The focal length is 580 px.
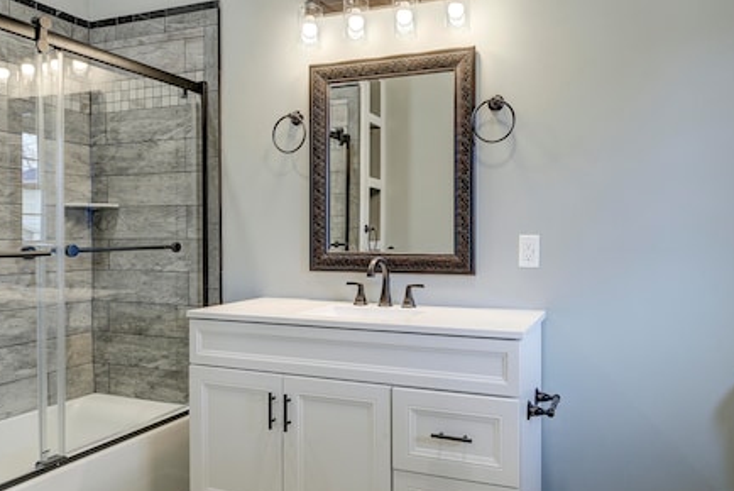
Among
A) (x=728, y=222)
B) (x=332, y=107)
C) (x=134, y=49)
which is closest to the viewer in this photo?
(x=728, y=222)

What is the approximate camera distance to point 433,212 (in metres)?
2.28

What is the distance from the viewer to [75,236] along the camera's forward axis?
2671 millimetres

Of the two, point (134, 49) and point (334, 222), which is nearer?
point (334, 222)

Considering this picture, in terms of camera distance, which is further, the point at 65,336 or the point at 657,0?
the point at 65,336

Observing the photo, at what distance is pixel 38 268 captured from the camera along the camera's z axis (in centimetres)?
240

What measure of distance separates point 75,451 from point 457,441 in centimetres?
144

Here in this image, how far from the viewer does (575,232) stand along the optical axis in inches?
81.8

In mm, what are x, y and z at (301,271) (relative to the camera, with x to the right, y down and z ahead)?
(-279, 115, 2566)

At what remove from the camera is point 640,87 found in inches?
78.2

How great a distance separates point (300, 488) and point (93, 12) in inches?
102

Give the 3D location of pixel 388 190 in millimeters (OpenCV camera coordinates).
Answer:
(90, -222, 2360)

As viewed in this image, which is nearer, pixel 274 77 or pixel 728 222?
pixel 728 222

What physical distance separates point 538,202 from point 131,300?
200 centimetres

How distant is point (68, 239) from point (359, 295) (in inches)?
50.7

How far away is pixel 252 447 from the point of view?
2101 mm

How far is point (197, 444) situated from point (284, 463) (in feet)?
1.27

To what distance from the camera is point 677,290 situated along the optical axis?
1.94 m

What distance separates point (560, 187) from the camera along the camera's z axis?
2.10 metres

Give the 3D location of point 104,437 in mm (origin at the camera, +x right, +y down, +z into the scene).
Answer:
(-1053, 774, 2417)

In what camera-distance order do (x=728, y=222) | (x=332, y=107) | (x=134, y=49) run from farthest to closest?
1. (x=134, y=49)
2. (x=332, y=107)
3. (x=728, y=222)

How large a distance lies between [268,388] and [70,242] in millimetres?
1181

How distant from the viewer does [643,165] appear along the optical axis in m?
1.98
